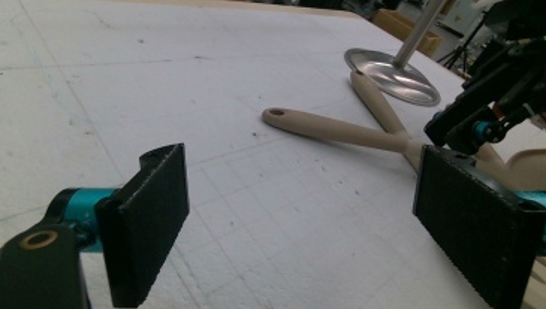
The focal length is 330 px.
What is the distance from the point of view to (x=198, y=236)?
0.174 m

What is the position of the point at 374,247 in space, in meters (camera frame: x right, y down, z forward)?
(0.065, 0.059, 0.209)

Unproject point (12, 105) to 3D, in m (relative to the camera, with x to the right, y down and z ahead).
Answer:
(-0.162, -0.031, 0.198)

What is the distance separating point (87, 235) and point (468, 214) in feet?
0.285

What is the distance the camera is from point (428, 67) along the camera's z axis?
56.5 centimetres

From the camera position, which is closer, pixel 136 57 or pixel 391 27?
pixel 136 57

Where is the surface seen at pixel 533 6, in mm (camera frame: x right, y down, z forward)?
(195, -111, 241)

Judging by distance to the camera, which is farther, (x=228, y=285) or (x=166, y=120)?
(x=166, y=120)

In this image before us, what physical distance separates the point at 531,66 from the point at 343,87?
17.7cm

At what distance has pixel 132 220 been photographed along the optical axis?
2.60 inches

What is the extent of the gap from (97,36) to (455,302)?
346mm

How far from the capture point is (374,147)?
0.278 meters

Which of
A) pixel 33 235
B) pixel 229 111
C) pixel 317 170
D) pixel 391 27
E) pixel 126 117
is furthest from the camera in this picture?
pixel 391 27

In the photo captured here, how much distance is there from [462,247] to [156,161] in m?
0.080

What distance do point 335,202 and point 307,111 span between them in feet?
0.367

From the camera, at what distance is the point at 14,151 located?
0.175m

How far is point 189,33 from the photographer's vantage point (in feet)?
1.160

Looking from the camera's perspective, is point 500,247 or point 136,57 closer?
point 500,247

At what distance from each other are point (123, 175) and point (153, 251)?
126mm

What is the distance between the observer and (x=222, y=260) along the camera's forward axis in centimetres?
16.8

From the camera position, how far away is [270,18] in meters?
0.480

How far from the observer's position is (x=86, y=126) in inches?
8.09

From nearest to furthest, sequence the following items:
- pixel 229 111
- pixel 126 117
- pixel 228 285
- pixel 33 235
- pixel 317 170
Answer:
pixel 33 235, pixel 228 285, pixel 126 117, pixel 317 170, pixel 229 111
